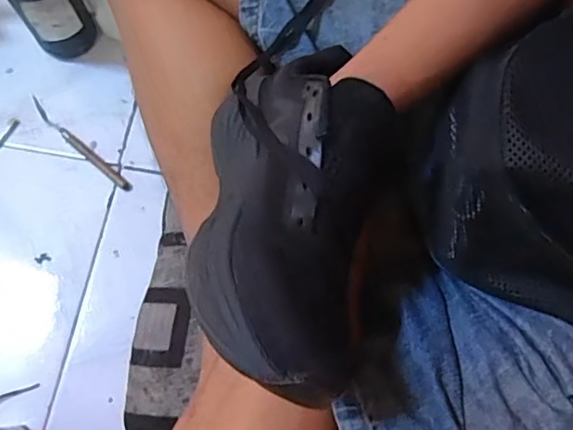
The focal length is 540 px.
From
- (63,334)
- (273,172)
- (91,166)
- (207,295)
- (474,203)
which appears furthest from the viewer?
(91,166)

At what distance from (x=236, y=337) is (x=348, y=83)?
0.17 meters

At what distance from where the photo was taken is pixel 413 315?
39.2 centimetres

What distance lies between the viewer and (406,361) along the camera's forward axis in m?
0.38

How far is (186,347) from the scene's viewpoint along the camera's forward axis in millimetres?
495

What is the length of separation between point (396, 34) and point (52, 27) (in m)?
0.38

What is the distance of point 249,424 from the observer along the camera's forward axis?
0.36 metres

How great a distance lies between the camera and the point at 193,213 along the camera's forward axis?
47.1 centimetres

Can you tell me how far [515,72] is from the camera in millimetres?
344

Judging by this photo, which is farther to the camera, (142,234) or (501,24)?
(142,234)

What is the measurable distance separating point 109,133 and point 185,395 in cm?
29.8

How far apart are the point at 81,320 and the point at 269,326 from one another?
0.33 m

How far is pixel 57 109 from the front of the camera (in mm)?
607

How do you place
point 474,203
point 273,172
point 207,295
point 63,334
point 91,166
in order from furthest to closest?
point 91,166 > point 63,334 > point 474,203 > point 273,172 > point 207,295

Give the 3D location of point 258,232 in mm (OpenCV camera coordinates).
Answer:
(-16, 10, 315)

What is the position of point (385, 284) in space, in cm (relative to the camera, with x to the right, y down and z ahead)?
(8.2, 5.8, 44.8)

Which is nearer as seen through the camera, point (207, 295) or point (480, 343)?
point (207, 295)

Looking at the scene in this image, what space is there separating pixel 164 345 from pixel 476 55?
363 millimetres

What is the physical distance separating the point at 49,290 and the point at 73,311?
3.4 cm

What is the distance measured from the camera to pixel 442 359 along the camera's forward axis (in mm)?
372

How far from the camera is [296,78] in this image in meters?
0.37

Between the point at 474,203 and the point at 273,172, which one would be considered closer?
the point at 273,172

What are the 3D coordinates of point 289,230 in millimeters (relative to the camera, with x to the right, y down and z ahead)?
(2, 9, 310)
